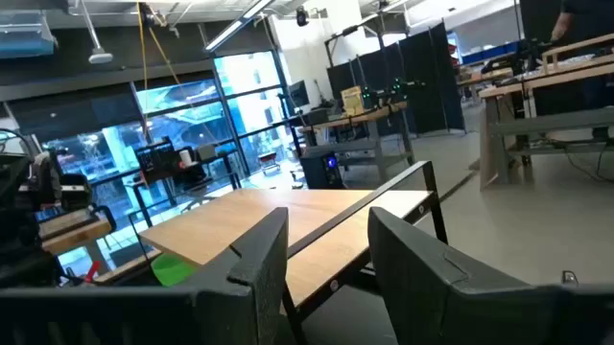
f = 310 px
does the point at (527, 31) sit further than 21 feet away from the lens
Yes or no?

no

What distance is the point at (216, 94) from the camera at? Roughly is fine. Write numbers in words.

sixteen feet

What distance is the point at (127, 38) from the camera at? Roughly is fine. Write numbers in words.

fourteen feet

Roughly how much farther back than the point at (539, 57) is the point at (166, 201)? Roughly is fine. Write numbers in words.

five feet

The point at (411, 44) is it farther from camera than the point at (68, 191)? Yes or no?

yes

